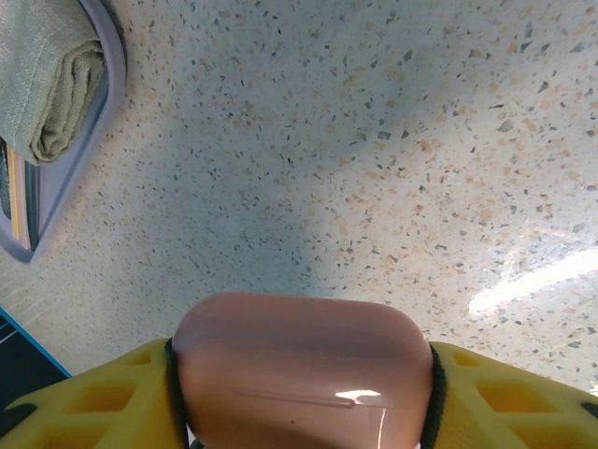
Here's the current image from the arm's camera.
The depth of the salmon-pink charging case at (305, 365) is 7.2 cm.
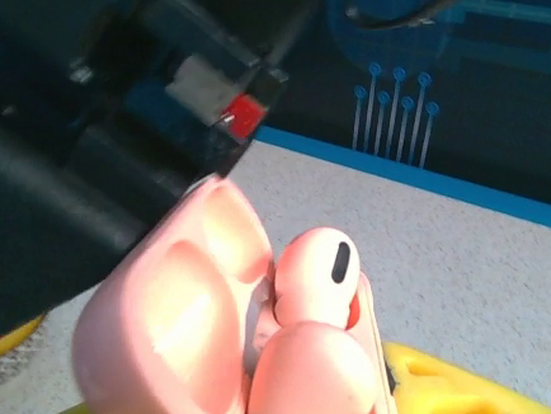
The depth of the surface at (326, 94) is 75.9 cm.
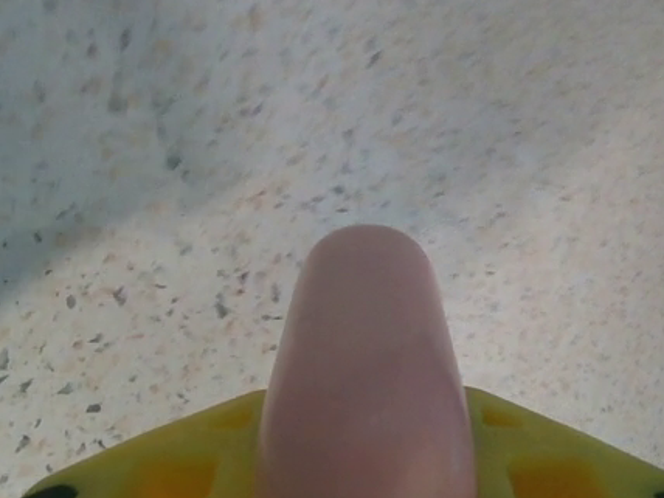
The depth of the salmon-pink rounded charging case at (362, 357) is 6.3 cm.
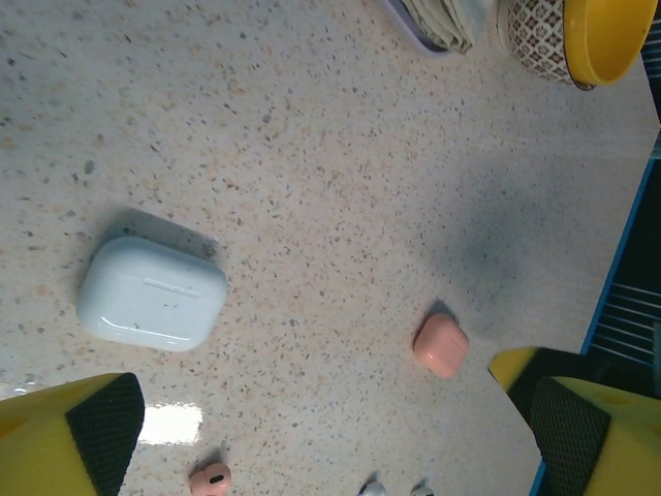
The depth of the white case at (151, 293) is 16.6 cm.
